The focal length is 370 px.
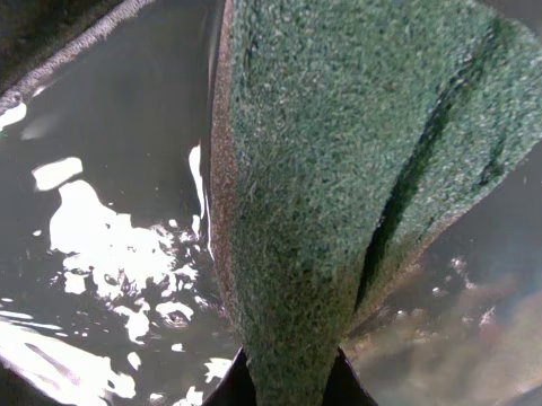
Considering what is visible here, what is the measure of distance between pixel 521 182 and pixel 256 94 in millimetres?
62

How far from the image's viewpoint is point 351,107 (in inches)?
2.69

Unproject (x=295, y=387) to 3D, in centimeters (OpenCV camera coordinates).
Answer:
(0.4, 3.4, 6.7)

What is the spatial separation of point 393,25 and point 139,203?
0.063 m

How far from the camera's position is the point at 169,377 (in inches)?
3.97

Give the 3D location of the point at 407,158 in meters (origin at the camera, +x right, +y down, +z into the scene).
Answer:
(0.027, -0.009, 0.073)

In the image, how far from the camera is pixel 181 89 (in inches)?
2.87

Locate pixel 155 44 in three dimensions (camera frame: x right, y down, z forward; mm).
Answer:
(-22, -30, 70)

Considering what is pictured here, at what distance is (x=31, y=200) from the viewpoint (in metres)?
0.083

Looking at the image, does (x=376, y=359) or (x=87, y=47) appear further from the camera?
(x=376, y=359)

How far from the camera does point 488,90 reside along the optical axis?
7.0 cm

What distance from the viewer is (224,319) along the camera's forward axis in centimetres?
9.3

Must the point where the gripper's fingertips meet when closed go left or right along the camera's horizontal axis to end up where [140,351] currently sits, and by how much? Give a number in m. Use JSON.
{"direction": "left", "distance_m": 0.038}

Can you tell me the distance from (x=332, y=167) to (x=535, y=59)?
45 mm

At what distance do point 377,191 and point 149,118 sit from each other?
0.159 feet

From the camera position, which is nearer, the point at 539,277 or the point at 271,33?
the point at 271,33

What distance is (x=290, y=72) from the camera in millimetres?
67

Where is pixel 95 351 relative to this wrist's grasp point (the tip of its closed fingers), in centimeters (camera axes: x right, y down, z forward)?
(-5.0, 0.5, 0.2)

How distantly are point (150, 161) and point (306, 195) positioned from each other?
0.034 m

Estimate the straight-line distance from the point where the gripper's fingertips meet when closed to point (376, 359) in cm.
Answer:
2.7

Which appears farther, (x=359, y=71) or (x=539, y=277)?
(x=539, y=277)

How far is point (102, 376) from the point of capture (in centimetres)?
10.0

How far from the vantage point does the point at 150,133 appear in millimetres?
76

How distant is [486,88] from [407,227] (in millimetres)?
32
